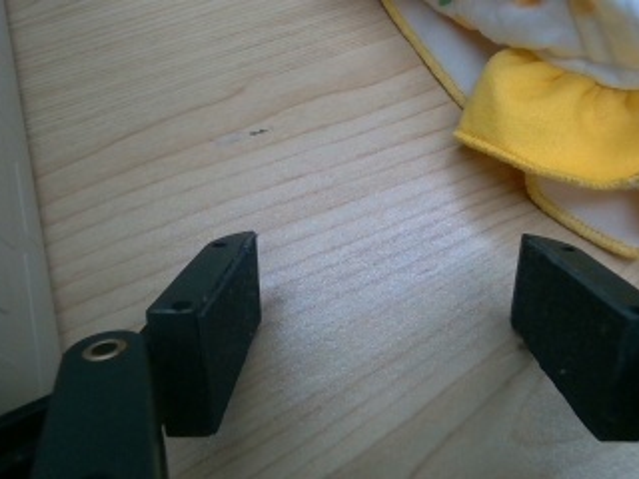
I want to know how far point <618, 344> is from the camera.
Around 60mm
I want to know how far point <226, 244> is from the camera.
Around 88mm
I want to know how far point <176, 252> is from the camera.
Around 117mm
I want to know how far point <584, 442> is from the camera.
Around 89mm
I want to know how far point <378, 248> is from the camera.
Around 114mm
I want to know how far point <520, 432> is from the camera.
Around 90mm
